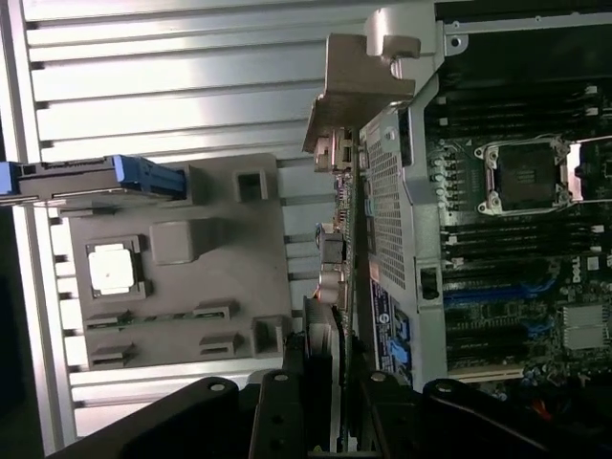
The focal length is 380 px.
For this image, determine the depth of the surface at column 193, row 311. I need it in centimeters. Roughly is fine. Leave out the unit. 37
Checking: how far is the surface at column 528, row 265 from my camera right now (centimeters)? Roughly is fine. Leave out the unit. 38
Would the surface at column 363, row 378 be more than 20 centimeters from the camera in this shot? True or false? False
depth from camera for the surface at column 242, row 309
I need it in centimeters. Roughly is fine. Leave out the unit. 40
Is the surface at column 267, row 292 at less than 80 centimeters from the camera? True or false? True
